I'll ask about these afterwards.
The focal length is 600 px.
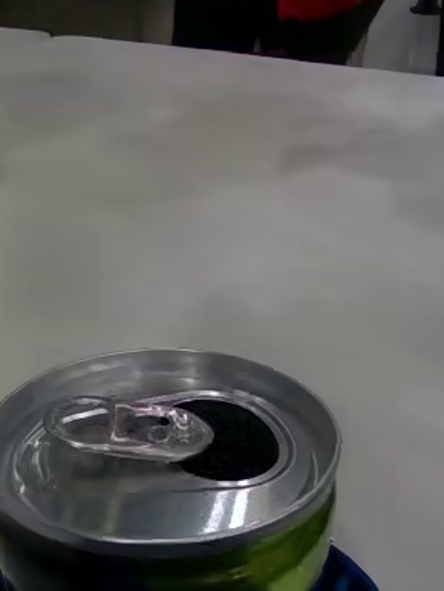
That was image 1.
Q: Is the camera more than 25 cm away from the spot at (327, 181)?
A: yes
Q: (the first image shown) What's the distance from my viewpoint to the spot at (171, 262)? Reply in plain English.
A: Looking through the camera, the spot at (171, 262) is about 35.0 cm away.
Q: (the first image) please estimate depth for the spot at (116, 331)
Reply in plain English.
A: Looking through the camera, the spot at (116, 331) is about 28.9 cm away.
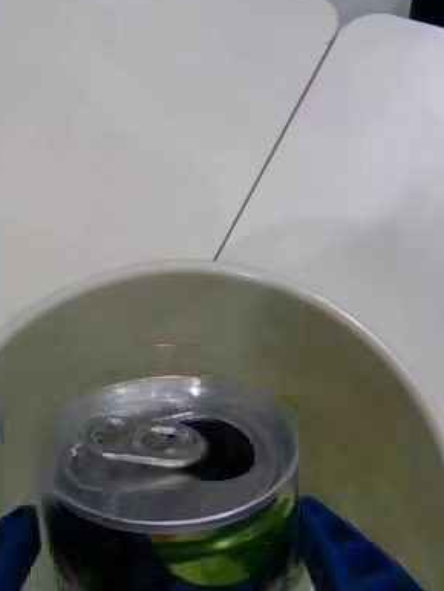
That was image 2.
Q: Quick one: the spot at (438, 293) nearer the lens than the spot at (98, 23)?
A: yes
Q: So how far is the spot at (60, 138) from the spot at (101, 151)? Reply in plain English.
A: The spot at (60, 138) and the spot at (101, 151) sit about 4.5 cm from each other.
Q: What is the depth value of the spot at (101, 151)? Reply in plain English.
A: The spot at (101, 151) appears at a camera distance of 56.5 cm.
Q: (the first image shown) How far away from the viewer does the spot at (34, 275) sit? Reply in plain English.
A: Looking through the camera, the spot at (34, 275) is about 32.6 cm away.
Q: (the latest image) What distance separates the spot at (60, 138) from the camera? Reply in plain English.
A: The distance between the lens and the spot at (60, 138) is 57.5 cm.
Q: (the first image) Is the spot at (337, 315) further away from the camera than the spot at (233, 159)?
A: no
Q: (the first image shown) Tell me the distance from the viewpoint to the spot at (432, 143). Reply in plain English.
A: The spot at (432, 143) lies at roughly 57.0 cm from the camera.
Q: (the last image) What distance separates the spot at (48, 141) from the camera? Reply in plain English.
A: Seen from the camera, the spot at (48, 141) lies at a depth of 57.5 cm.
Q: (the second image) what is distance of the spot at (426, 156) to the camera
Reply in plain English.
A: The distance from the camera to the spot at (426, 156) is 53.8 cm.
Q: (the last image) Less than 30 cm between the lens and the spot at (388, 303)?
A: no
